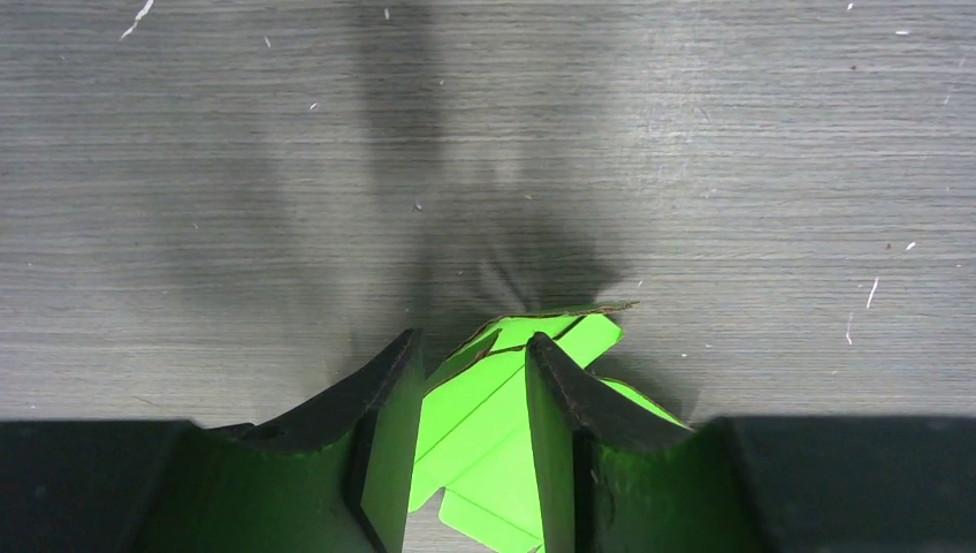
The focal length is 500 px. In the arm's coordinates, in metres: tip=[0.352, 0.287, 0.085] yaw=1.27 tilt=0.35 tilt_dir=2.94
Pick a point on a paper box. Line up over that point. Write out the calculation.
Paper box: pixel (483, 416)
Spot straight below the gripper: (480, 240)
Offset right in the image ≈ 0.002 m
Offset up in the image ≈ -0.104 m
Image right, in the arm's axes = (cos(yaw), sin(yaw)) = (cos(1.27), sin(1.27)) = (0.296, 0.955)
Image up, in the arm's axes = (-sin(yaw), cos(yaw)) = (-0.955, 0.296)
Move = offset right × image right + offset up × image up = 0.002 × (0.296, 0.955) + (-0.104) × (-0.955, 0.296) = (0.100, -0.029) m
Goal = tip + move = (0.352, 0.287) + (0.100, -0.029) = (0.452, 0.258) m
Length of the move = √(0.100² + (-0.029)²) = 0.104 m
Lined up already (within 0.02 m)? 0.104 ≥ 0.02, so no
